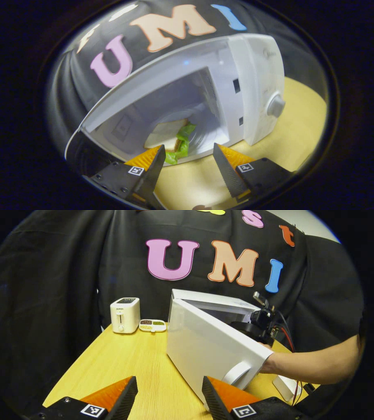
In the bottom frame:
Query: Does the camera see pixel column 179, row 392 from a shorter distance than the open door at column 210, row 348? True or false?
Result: false
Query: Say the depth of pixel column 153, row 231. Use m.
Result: Its depth is about 0.62 m.
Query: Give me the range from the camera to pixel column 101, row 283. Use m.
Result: Around 0.66 m.
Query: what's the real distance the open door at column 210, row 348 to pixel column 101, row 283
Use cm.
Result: Roughly 75 cm.
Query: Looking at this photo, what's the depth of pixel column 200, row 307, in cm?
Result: 45 cm, roughly.
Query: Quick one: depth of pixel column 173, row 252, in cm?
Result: Looks like 69 cm.
